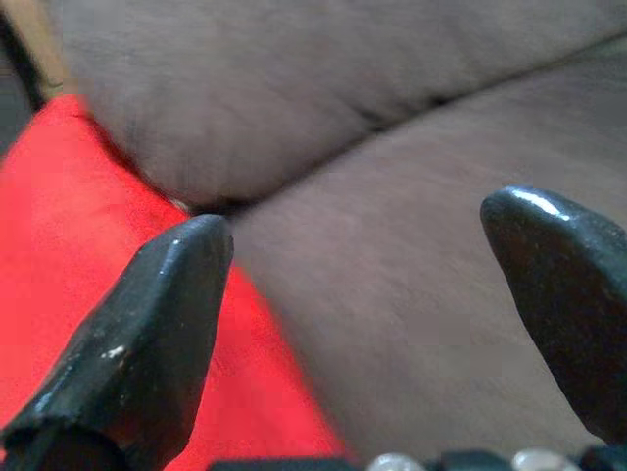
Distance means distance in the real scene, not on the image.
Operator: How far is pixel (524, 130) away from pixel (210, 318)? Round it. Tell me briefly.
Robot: The straight-line distance between pixel (524, 130) and pixel (210, 318) is 25 cm.
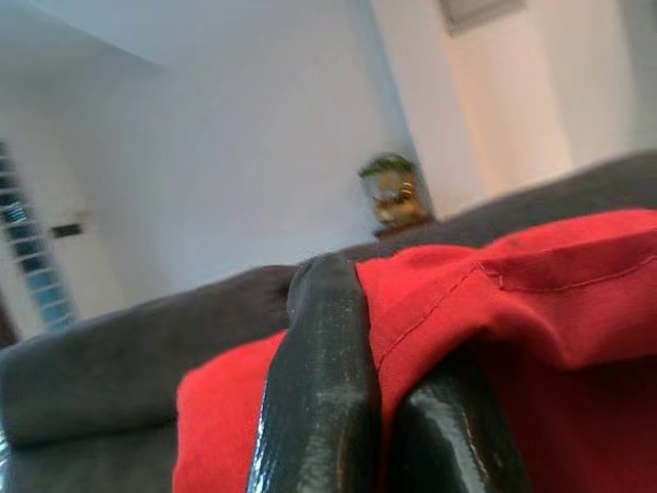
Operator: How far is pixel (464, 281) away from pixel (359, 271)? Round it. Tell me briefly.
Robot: The straight-line distance between pixel (464, 281) and pixel (359, 271) is 3 cm.
